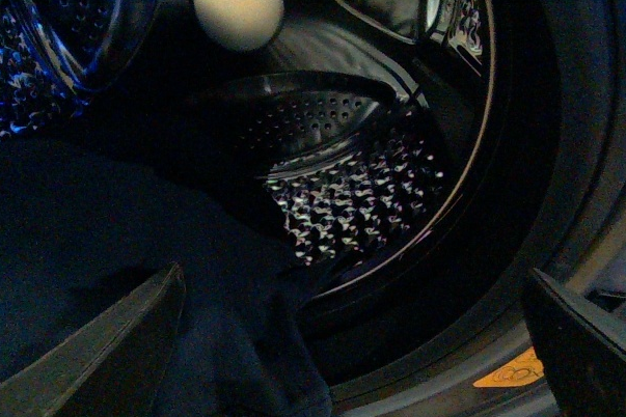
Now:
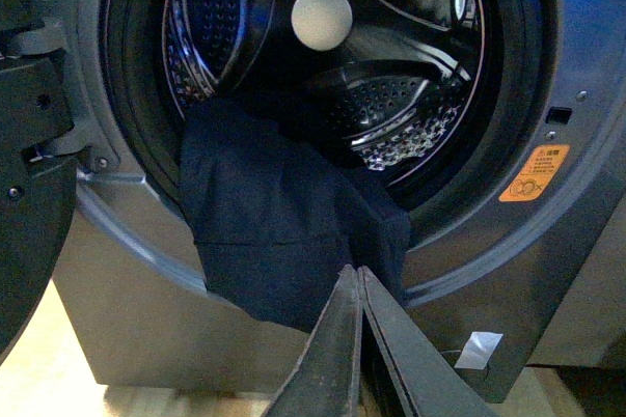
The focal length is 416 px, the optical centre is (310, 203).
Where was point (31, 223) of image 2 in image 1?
out of view
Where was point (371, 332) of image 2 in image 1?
on the gripper
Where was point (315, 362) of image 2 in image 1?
on the gripper
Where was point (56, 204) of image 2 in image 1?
out of view
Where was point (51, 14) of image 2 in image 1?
out of view
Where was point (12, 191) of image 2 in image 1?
out of view
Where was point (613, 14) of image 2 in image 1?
out of view
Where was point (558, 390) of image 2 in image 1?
out of view
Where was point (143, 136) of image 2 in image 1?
out of view
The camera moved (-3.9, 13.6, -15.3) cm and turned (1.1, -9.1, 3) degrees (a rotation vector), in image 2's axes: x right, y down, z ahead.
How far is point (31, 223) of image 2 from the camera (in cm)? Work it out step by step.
Match in image 1: out of view, so can't triangulate
Depth by eye ≈ 34.9 cm
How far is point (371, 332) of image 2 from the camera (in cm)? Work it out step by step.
Match in image 1: it moves with the camera, so can't triangulate
Depth by eye ≈ 7.8 cm
